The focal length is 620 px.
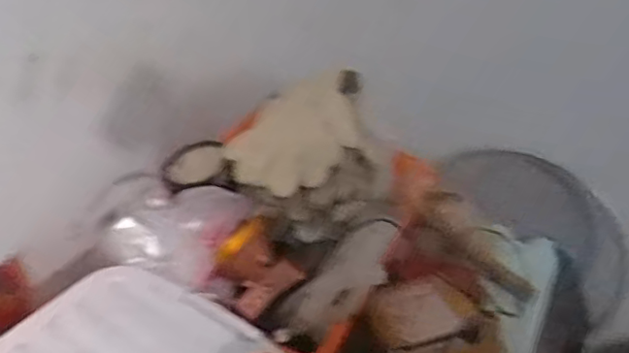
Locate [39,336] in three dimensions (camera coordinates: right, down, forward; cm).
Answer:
(-24.0, 14.0, 54.1)

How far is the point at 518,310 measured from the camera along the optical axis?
86.9 cm

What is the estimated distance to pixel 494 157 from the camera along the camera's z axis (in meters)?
1.364

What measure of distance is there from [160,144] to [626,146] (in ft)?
3.424

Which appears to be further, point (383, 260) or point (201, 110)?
point (201, 110)

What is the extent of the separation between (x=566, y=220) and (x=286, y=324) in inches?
43.07

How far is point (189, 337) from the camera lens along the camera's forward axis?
0.562 m

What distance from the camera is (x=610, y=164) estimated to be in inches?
55.53

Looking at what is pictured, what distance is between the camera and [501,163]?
4.534ft

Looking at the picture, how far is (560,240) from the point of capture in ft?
5.100

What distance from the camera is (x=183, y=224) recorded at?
26.47 inches

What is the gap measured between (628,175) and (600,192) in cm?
7.3

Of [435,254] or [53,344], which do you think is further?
[435,254]

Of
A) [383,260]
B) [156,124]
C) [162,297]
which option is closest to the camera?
[162,297]

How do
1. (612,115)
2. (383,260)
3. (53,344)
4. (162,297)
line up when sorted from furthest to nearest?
(612,115)
(383,260)
(162,297)
(53,344)

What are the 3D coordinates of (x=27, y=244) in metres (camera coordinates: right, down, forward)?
(-0.323, 0.077, 0.700)

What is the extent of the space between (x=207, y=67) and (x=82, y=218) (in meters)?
0.244

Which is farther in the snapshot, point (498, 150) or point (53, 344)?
point (498, 150)

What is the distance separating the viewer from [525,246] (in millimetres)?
965

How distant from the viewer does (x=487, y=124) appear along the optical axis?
50.05 inches

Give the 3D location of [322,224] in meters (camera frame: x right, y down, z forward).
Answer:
(0.009, 0.053, 0.683)

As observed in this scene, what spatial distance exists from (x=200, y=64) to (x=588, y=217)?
3.651 feet

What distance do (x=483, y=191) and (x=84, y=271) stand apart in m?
1.003
